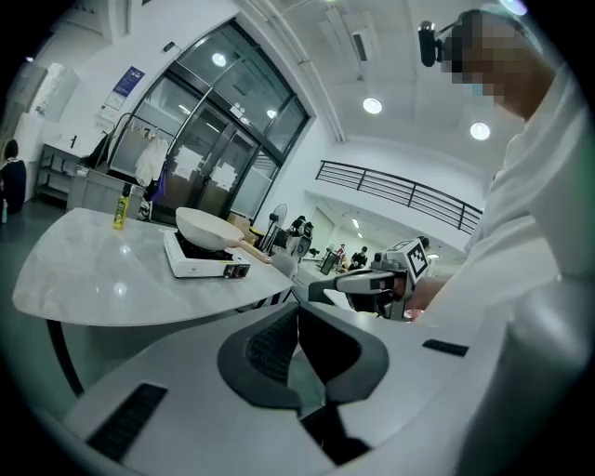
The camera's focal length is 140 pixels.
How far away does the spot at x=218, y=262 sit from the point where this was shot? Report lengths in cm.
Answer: 49.8 centimeters.
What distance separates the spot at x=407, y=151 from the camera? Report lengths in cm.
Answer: 325.3 centimeters.
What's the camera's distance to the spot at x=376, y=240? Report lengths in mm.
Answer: 5708 millimeters.
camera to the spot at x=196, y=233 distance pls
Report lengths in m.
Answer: 0.425 meters.
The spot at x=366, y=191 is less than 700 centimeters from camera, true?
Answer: Yes.
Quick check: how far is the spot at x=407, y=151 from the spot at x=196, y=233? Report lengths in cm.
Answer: 534.6 centimeters.
